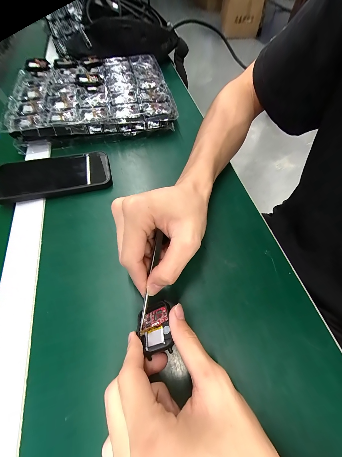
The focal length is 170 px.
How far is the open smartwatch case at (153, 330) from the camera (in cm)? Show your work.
Endpoints: (154, 303), (159, 353)
Real size ≈ 4.9 cm
Size in the image = √((159 - 154)² + (353 - 303)²) = 50 px
Depth = focal length × real size / size in the image = 170 × 4.9 / 50 = 16.7 cm
